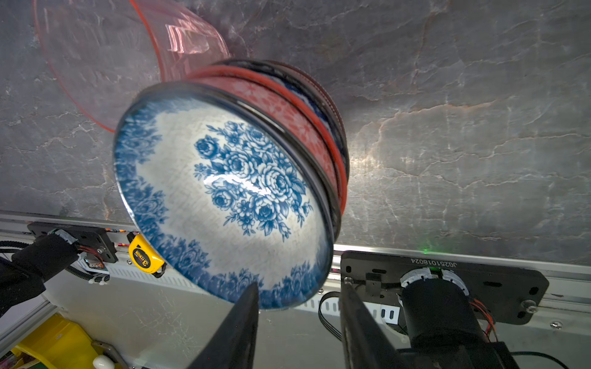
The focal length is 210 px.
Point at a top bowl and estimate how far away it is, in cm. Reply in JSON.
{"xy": [224, 208], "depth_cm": 14.9}
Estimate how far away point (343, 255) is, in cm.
24.7
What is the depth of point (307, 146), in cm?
7.8
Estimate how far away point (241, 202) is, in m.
0.15
